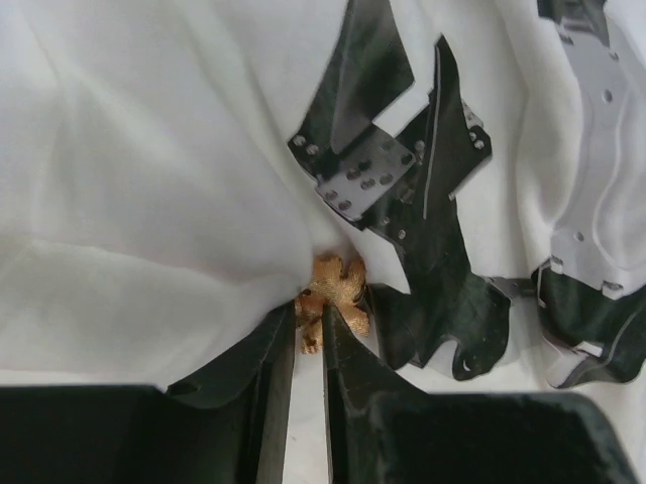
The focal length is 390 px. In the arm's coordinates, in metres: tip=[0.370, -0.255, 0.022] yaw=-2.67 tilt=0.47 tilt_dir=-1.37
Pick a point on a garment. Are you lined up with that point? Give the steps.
Garment: pixel (165, 219)
Where the gripper would land: (307, 310)
Gap right in the picture: about -0.044 m
Gap up in the picture: about 0.041 m
Picture right, in the arm's axes = (cos(yaw), sin(yaw)) = (cos(-2.67), sin(-2.67)) = (-0.891, -0.454)
Picture up, in the arm's axes = (-sin(yaw), cos(yaw)) = (0.454, -0.891)
Move = gap right * picture right + gap up * picture up = -0.044 * (-0.891, -0.454) + 0.041 * (0.454, -0.891) = (0.058, -0.017) m
Target = tip + move = (0.370, -0.255) + (0.058, -0.017) = (0.428, -0.272) m
Length of the move = sqrt(0.058^2 + (-0.017)^2) = 0.060 m
Lined up (within 0.02 m)? 0.060 >= 0.02, so no
